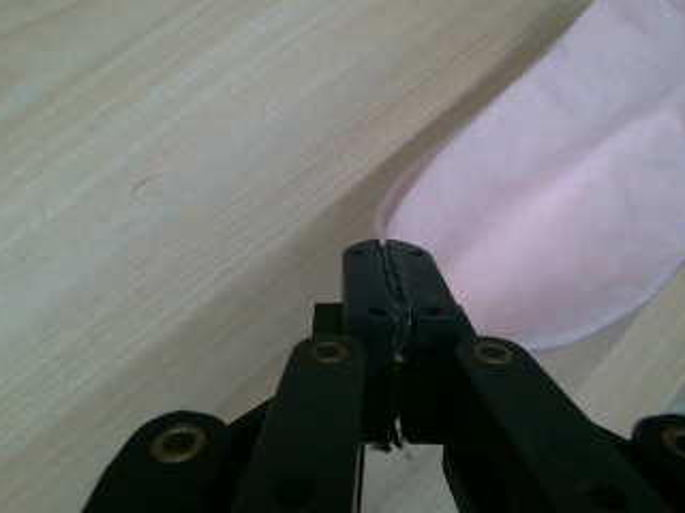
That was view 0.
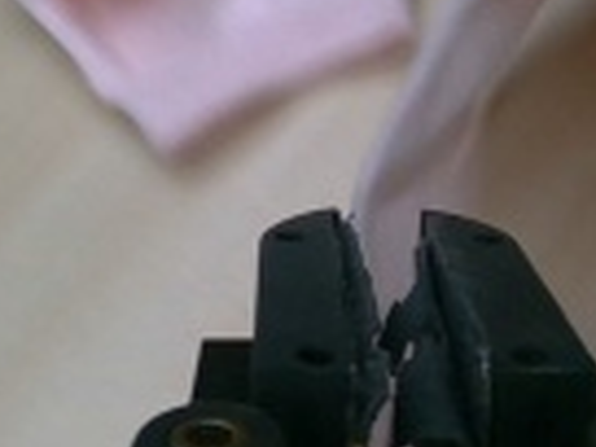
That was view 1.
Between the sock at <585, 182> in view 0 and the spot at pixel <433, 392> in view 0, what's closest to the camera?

The spot at pixel <433, 392> in view 0

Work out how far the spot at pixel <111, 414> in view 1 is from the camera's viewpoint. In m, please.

About 0.188 m

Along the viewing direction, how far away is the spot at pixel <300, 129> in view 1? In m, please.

About 0.207 m

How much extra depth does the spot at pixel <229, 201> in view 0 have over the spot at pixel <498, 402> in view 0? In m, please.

About 0.095 m

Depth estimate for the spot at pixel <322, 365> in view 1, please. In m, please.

About 0.081 m

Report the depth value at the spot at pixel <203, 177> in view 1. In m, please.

About 0.208 m

